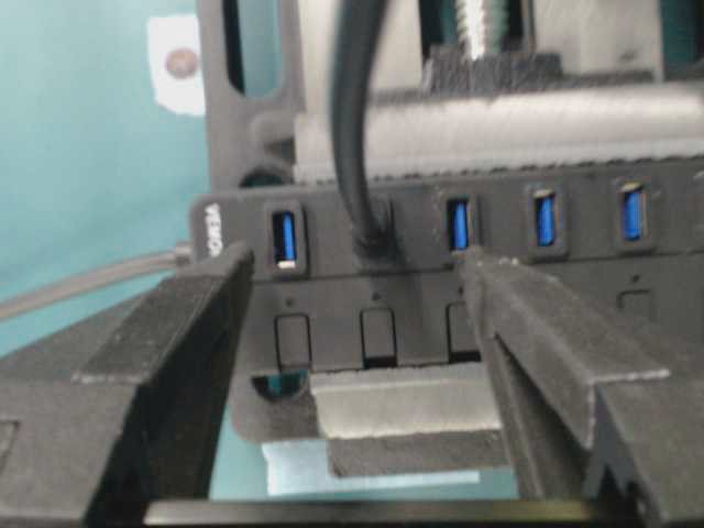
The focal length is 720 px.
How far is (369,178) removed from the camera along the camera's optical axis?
172 millimetres

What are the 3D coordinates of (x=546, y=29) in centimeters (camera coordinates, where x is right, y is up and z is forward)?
(5.4, 6.6, 19.4)

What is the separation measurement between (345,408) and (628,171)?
8.8cm

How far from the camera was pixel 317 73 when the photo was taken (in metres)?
0.195

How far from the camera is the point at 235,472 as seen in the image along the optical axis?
0.761ft

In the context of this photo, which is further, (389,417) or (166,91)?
(166,91)

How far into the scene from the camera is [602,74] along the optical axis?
0.174 m

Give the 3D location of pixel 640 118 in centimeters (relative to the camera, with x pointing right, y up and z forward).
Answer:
(6.9, 3.7, 16.9)

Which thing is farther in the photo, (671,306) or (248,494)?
(248,494)

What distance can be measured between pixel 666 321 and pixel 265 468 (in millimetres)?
130

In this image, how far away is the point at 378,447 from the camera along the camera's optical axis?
182mm

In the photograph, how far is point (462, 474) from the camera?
0.229m

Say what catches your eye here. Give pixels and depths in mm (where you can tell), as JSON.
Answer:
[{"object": "USB", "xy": [372, 233]}, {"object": "fixed hub", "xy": [660, 271], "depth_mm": 170}]

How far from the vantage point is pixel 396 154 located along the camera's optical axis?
17.2cm

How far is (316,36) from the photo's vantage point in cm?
19.5

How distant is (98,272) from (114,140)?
0.196 ft

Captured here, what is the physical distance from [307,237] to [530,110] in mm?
61
